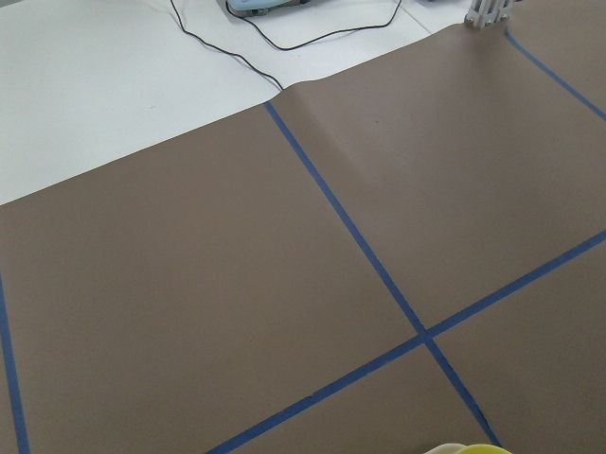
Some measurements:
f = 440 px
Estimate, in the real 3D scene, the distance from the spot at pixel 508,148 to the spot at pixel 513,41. About 22.7 centimeters
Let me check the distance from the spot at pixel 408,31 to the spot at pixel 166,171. About 58.7 centimeters
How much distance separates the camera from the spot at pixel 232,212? About 54.9 centimeters
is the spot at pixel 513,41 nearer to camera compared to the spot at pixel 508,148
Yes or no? No
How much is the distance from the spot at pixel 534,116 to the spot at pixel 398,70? About 20.5 centimeters
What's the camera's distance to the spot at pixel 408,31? About 88.2 centimeters
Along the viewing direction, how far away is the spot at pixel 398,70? About 66.8 centimeters
